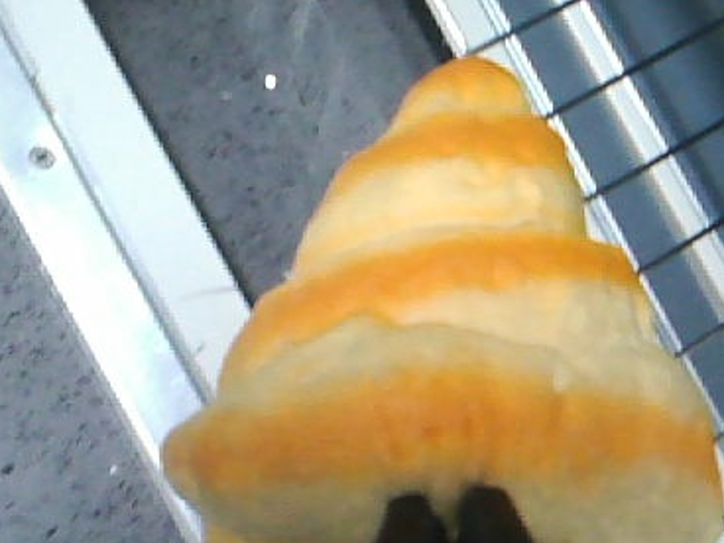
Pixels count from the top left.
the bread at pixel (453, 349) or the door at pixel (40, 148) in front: the bread
